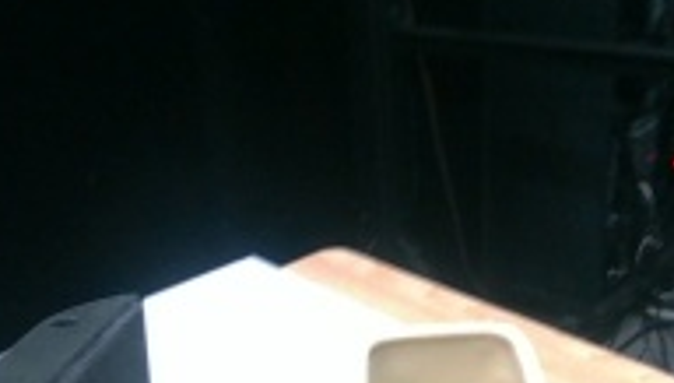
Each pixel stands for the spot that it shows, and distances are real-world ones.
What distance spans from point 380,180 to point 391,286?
2.922 feet

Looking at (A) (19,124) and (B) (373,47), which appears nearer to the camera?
(A) (19,124)

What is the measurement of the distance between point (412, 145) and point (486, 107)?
23.6 centimetres

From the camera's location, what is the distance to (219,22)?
1.384m

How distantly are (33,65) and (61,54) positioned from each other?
4.6cm

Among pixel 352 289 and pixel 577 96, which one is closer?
pixel 352 289

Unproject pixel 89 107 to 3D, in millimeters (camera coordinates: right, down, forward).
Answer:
(-388, -129, 1241)

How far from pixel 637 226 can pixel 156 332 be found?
159.9 cm

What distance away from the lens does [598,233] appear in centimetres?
168.9

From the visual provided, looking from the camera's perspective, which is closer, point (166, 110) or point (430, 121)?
point (166, 110)

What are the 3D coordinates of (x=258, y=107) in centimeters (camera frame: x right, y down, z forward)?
(-14.6, -15.3, 146.3)

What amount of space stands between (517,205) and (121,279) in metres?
0.918

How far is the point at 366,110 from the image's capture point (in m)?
1.559

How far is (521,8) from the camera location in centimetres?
159.8

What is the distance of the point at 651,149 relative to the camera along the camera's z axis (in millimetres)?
2007

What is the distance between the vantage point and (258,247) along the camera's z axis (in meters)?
1.517

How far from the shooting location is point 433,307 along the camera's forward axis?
65.3 centimetres

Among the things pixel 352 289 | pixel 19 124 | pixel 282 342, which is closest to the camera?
pixel 282 342

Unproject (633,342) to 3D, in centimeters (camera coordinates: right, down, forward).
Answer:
(72.5, 36.8, 180.4)

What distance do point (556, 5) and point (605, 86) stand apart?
198 mm

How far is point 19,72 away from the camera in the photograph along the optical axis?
3.797ft

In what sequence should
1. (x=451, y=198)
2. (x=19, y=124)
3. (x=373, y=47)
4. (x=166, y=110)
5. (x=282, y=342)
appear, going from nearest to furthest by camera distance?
(x=282, y=342), (x=19, y=124), (x=166, y=110), (x=373, y=47), (x=451, y=198)

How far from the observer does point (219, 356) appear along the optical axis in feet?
1.859
